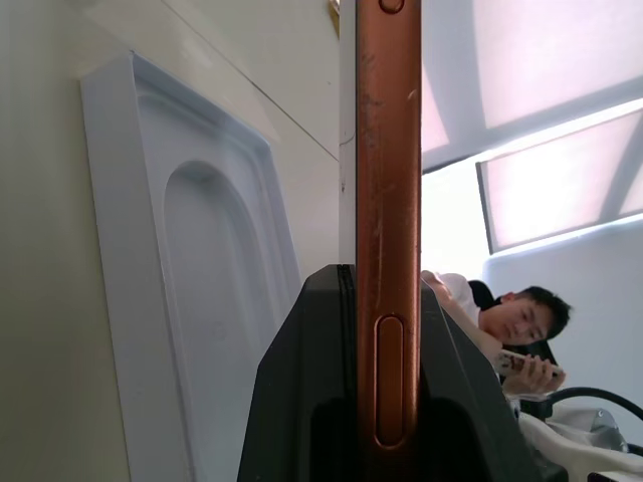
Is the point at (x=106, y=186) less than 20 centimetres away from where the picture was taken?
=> yes
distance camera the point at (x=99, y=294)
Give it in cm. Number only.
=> 12.3
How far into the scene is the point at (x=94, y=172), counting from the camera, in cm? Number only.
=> 13.5
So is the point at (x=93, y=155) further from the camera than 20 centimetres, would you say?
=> no
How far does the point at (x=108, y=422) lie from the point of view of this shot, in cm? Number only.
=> 11.3
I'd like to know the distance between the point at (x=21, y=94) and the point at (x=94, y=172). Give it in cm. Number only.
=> 3.0
